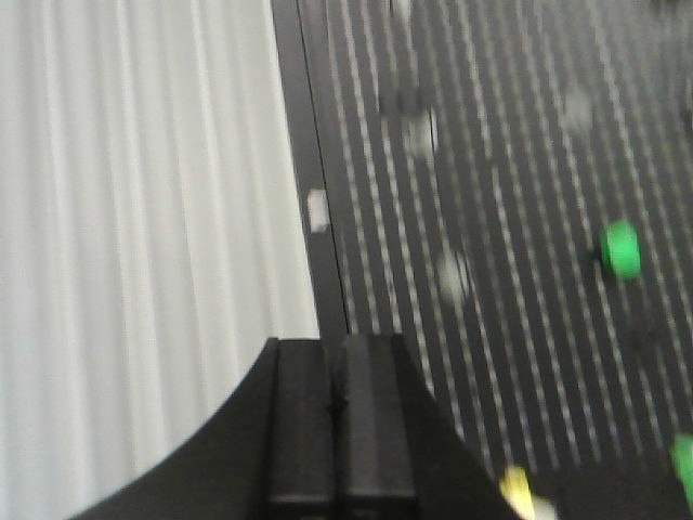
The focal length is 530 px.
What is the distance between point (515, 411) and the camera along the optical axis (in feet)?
1.268

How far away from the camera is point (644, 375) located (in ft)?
1.294

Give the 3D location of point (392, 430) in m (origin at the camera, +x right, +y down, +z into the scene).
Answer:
(0.009, 0.029, 0.081)

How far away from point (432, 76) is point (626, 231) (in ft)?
0.628

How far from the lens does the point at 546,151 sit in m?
0.420

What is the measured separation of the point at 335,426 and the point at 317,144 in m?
0.346

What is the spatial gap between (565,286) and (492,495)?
0.370m

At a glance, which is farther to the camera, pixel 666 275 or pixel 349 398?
pixel 666 275

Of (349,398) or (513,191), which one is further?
(513,191)

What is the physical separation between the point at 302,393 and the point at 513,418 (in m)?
0.340

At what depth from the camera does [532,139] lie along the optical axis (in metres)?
0.421

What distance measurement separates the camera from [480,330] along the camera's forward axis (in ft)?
1.298

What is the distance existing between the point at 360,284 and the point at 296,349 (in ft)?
0.975

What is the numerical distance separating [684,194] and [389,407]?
1.417ft

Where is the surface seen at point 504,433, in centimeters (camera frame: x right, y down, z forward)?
(12.1, 14.1, 38.4)

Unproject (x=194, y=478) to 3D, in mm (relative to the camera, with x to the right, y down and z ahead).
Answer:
(-17, 30, 67)

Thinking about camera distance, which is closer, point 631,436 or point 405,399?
point 405,399

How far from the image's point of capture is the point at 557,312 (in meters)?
0.400

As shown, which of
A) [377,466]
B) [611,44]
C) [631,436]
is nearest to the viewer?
[377,466]

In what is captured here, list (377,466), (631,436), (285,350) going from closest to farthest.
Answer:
1. (377,466)
2. (285,350)
3. (631,436)

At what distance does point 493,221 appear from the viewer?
410 millimetres

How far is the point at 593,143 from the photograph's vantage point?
42.4 centimetres

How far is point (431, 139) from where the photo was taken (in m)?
0.417
